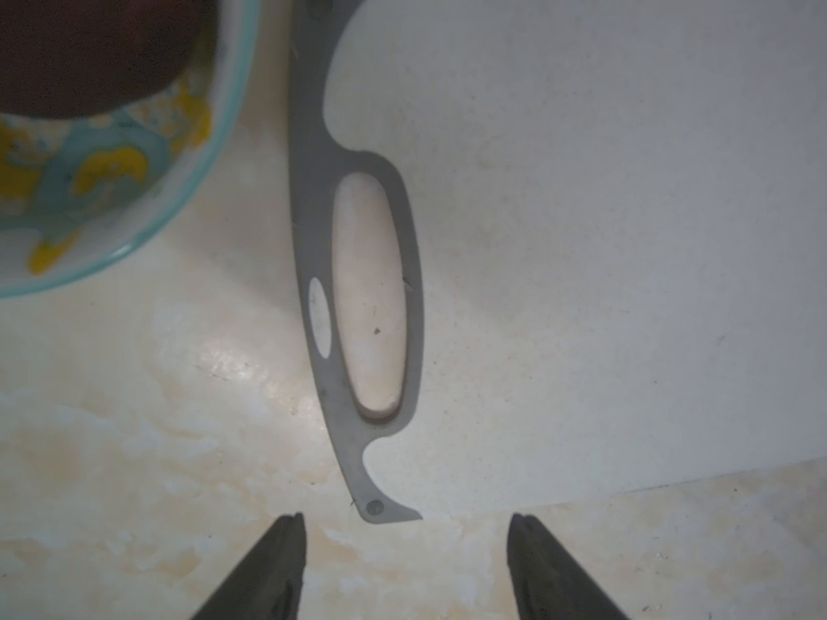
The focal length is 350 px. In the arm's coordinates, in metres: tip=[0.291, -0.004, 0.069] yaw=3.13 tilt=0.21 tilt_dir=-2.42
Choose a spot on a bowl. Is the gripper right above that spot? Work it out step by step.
Bowl: pixel (76, 177)
Spot straight below the gripper: (372, 404)
Error right in the picture ~ -0.083 m
Error up in the picture ~ 0.083 m
Picture right, in the arm's axes = (cos(yaw), sin(yaw)) = (cos(3.13), sin(3.13)) = (-1.000, 0.012)
Picture up, in the arm's axes = (-sin(yaw), cos(yaw)) = (-0.012, -1.000)
Move = error right * picture right + error up * picture up = -0.083 * (-1.000, 0.012) + 0.083 * (-0.012, -1.000) = (0.082, -0.084) m
New position = tip + move = (0.291, -0.004) + (0.082, -0.084) = (0.373, -0.088) m
Distance to move = sqrt(0.082**2 + (-0.084)**2) = 0.117 m
Lined up (within 0.02 m)? 0.117 >= 0.02, so no
